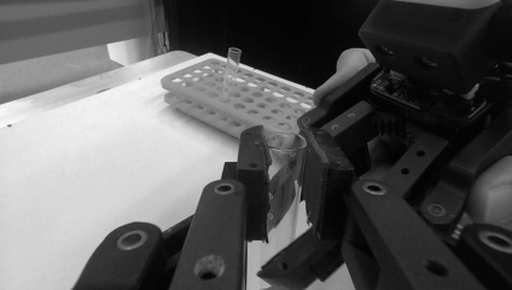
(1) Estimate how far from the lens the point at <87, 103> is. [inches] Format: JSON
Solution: {"value_in": 15.4}
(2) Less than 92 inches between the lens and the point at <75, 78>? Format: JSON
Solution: {"value": true}
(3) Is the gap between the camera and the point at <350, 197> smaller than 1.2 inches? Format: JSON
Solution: {"value": false}
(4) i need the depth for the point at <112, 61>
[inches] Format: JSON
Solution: {"value_in": 82.6}
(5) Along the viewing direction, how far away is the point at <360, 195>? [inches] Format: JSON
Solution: {"value_in": 2.7}
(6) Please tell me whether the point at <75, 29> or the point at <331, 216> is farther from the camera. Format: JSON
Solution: {"value": "point at <75, 29>"}
